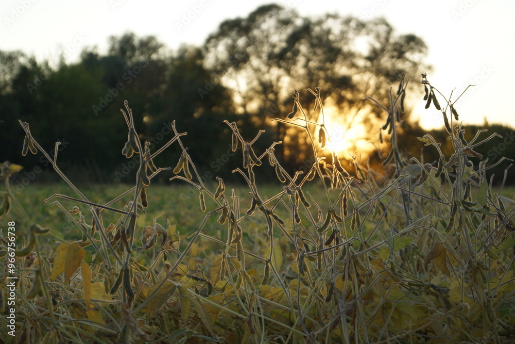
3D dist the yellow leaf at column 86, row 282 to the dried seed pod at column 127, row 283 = 2.5 in.
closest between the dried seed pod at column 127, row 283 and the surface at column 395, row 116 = The dried seed pod at column 127, row 283.
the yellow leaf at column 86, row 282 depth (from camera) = 36.4 in.
